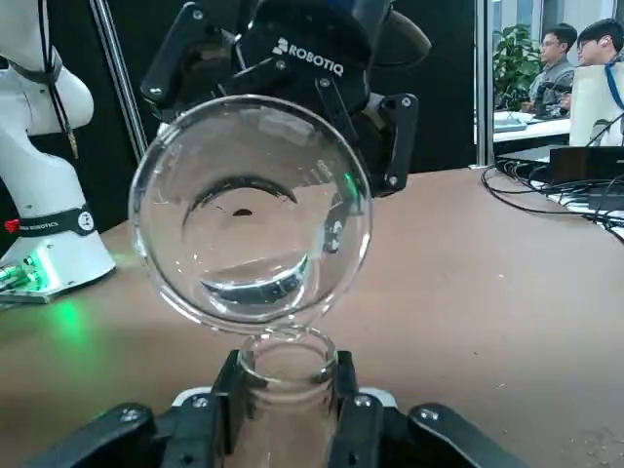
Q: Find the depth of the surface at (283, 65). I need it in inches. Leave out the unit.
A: 9.0
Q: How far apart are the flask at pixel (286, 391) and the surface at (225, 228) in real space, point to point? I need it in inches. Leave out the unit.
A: 3.6
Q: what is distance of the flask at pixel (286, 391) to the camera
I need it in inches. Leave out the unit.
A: 5.3
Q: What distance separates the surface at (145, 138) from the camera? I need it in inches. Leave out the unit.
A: 51.8
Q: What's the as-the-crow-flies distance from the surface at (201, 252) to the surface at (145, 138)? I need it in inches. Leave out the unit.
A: 50.9
